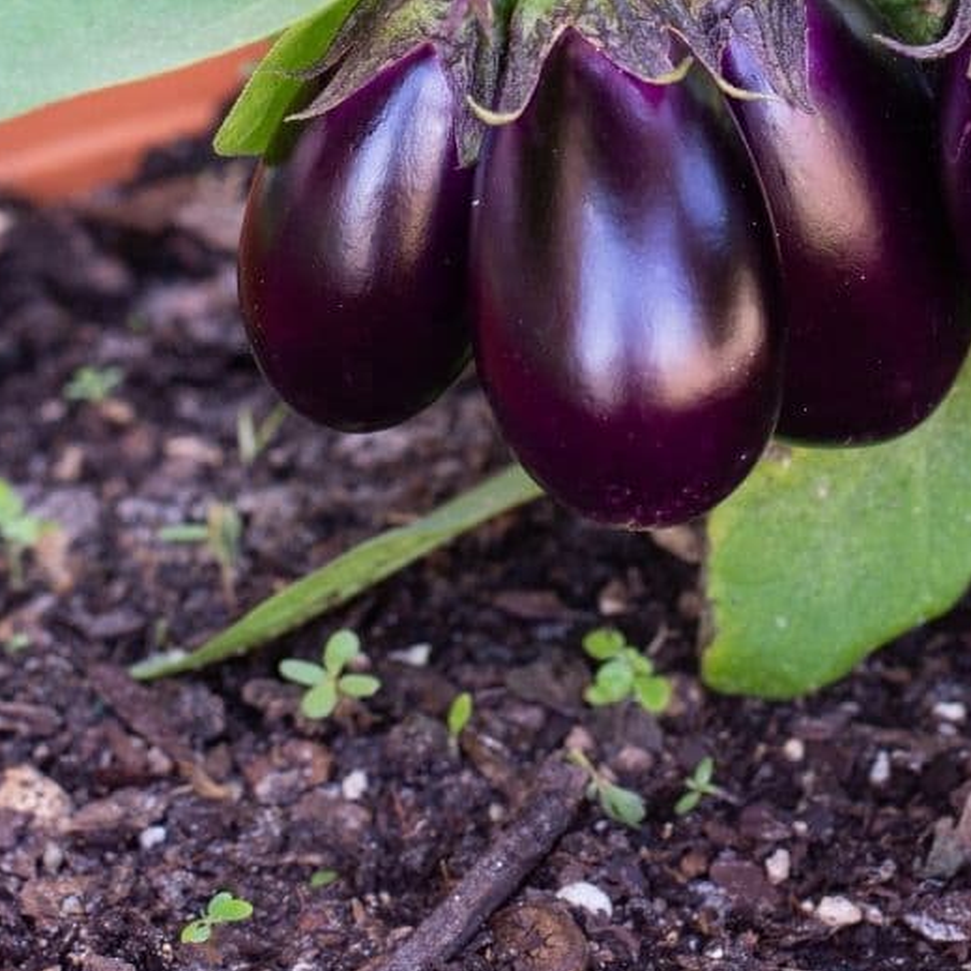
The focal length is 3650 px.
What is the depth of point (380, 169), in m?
0.573
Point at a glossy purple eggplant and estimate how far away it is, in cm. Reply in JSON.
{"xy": [625, 290], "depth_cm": 54.7}
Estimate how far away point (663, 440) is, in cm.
55.2
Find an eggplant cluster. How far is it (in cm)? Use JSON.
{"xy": [760, 212], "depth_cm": 56.8}
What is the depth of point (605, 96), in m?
0.558
